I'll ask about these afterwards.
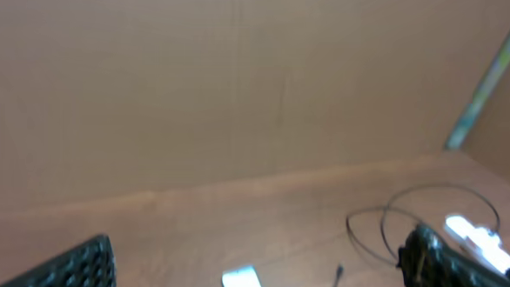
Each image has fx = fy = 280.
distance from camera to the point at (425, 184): 89.6 centimetres.
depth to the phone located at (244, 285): 58.0 centimetres.
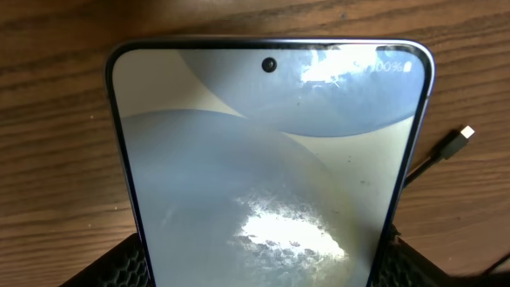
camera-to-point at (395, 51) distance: 6.6 centimetres.
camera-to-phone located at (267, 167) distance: 7.7 centimetres.
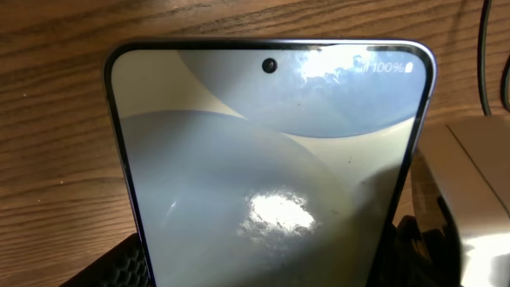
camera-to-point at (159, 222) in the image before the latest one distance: 8.3 centimetres.
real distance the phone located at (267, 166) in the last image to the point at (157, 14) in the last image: 12.4 centimetres.
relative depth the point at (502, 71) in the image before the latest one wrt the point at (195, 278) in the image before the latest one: 9.7 centimetres.
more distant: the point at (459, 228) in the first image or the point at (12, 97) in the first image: The point at (459, 228) in the first image.
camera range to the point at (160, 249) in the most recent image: 8.8 centimetres.
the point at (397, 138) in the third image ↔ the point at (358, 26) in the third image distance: 15.0 centimetres.
